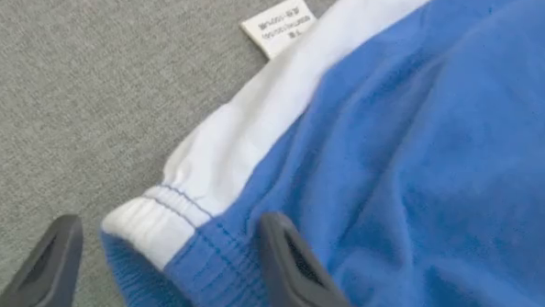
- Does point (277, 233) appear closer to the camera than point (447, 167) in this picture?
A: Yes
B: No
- A
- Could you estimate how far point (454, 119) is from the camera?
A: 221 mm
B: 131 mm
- B
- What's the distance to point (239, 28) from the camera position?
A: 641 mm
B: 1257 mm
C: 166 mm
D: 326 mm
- C
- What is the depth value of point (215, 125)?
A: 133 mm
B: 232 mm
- A
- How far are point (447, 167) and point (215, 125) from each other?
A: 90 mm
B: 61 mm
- B
